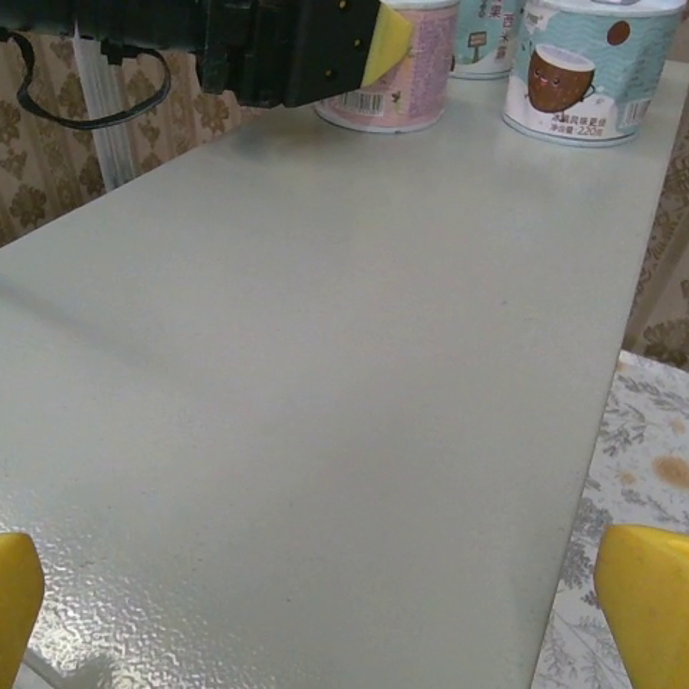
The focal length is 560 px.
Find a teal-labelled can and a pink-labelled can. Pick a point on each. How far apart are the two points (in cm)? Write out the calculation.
Teal-labelled can: pixel (590, 56), depth ≈ 26.8 cm
Pink-labelled can: pixel (405, 101), depth ≈ 29.0 cm
Gap in the image plane ≈ 8.7 cm
Depth gap = 29.0 - 26.8 = 2.2 cm
Distance = √(gap in the image plane² + depth gap²) = √(8.7² + 2.2²) = 9.0 cm
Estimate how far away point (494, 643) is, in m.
0.105
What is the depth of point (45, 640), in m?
0.104
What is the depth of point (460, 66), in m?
0.374
